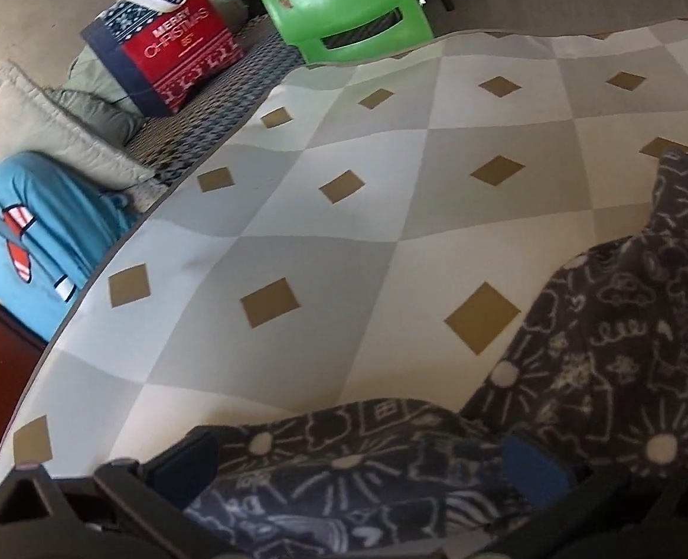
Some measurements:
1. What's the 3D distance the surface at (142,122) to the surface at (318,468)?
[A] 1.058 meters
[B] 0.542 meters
A
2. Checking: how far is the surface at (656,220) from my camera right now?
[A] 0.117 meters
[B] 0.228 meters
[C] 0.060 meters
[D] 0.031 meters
B
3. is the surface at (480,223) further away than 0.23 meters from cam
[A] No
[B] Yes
B
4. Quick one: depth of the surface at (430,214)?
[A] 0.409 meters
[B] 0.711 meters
A
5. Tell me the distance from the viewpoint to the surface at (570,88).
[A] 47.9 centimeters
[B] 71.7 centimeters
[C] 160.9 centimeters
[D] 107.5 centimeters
A
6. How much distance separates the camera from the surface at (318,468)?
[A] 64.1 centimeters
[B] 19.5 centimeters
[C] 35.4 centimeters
B
